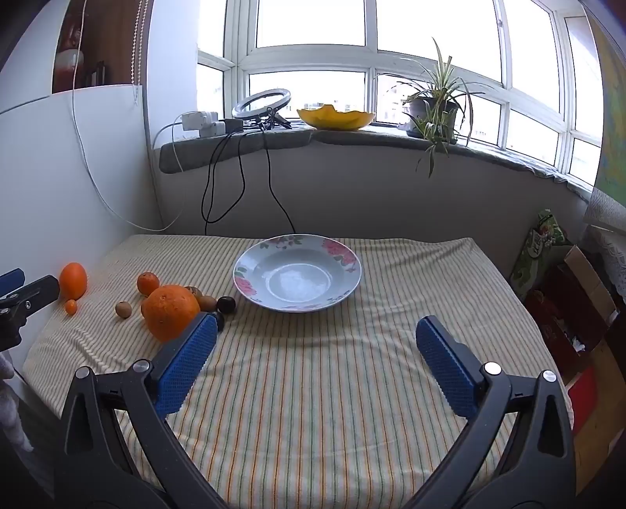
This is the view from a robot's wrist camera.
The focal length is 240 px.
- i need the depth for pixel (218, 408)
[A] 2 in
[B] 4 in
[C] 7 in
- [C] 7 in
- What distance is pixel (175, 89) from the camera at?
[A] 22 in
[B] 46 in
- [A] 22 in
- So which is further, pixel (250, 375) or pixel (121, 263)?
[A] pixel (121, 263)
[B] pixel (250, 375)
- [A] pixel (121, 263)
- Give me the range from the camera to pixel (433, 60).
[A] 144 in
[B] 71 in
[C] 35 in
- [C] 35 in
- Quick sanity check: pixel (473, 210) more than 10 in out from the camera?
[A] Yes
[B] No
- [A] Yes
- Pixel (179, 184) closer than 60 in to the lens?
[A] Yes
[B] No
- [A] Yes
- Give an estimate of the distance between pixel (473, 210) and pixel (218, 408).
[A] 40 in
[B] 27 in
- [B] 27 in
